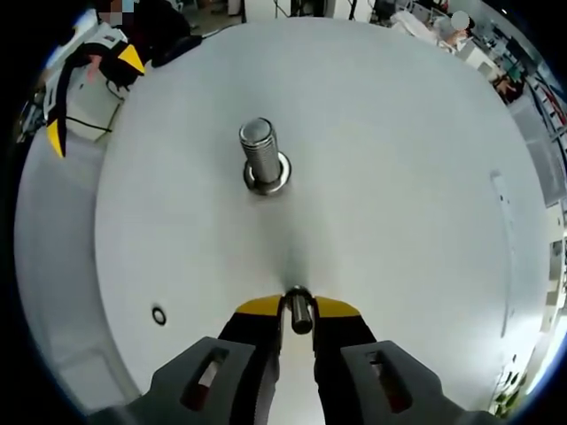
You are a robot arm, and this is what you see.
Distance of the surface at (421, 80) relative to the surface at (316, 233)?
0.316 m
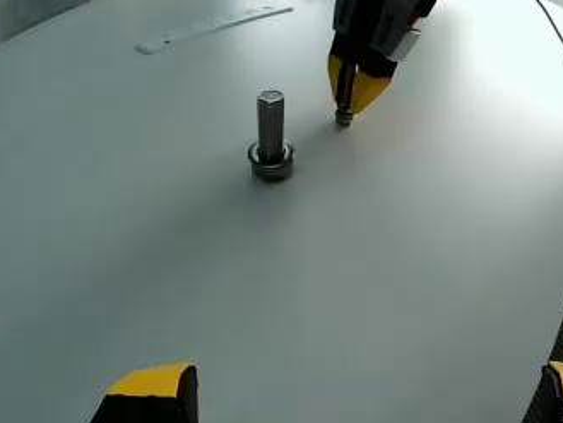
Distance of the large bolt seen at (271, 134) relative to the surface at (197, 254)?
0.098 m
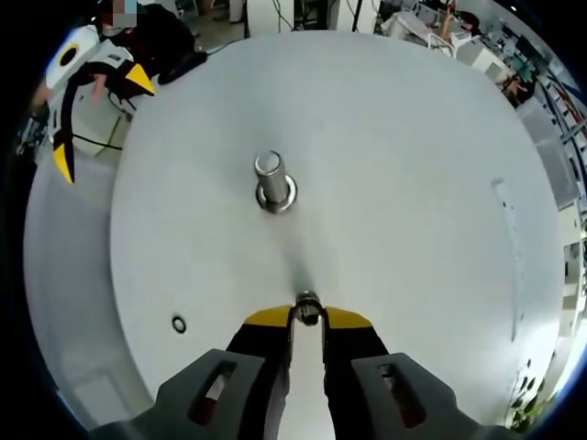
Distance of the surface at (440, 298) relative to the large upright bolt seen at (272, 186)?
0.198 m
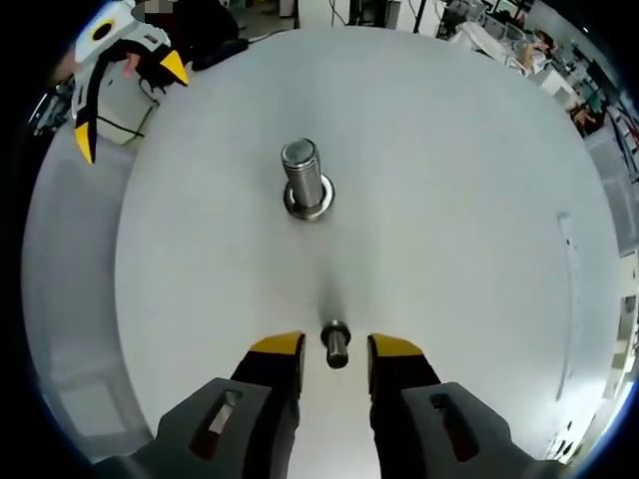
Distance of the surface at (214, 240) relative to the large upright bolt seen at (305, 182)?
0.099 m
